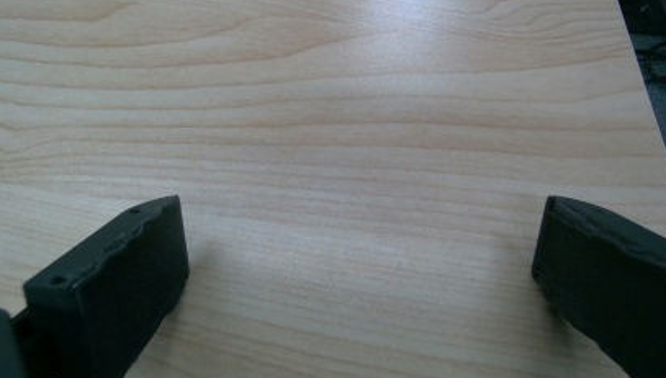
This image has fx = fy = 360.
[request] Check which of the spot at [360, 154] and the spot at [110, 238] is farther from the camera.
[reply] the spot at [360, 154]
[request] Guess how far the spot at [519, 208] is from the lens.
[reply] 10.5 cm
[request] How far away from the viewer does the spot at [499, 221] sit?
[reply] 10.3 cm
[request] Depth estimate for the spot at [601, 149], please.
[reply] 11.4 cm
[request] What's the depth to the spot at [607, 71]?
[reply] 13.0 cm
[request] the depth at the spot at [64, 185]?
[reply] 10.7 cm
